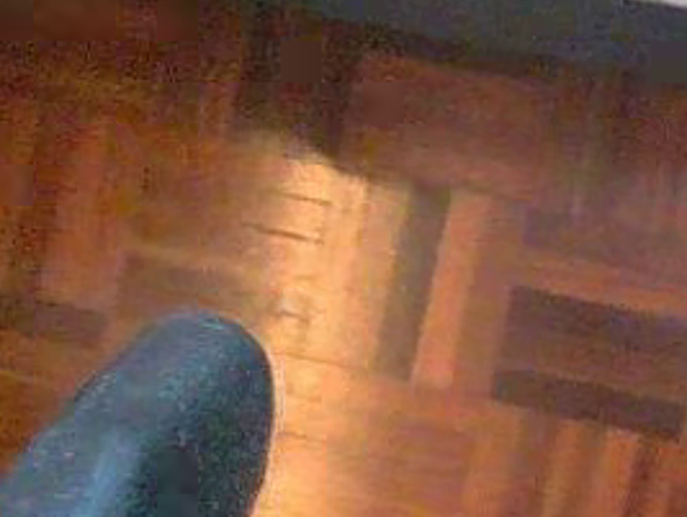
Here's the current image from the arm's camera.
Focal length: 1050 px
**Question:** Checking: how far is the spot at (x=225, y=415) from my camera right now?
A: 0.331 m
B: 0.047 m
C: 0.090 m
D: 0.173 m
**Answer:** C: 0.090 m

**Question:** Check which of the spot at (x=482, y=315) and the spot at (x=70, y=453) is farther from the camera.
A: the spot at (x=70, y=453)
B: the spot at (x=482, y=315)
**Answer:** B: the spot at (x=482, y=315)

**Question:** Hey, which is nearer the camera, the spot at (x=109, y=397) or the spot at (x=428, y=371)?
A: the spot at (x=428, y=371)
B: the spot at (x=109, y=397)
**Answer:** B: the spot at (x=109, y=397)

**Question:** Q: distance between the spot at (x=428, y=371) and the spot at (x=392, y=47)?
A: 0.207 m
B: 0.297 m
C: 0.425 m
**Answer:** A: 0.207 m

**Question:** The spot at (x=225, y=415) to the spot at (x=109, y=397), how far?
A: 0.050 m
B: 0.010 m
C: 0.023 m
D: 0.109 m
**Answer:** B: 0.010 m

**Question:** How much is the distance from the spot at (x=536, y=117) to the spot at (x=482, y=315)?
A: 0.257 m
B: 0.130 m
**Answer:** B: 0.130 m

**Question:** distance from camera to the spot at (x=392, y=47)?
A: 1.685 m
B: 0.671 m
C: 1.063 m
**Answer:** B: 0.671 m

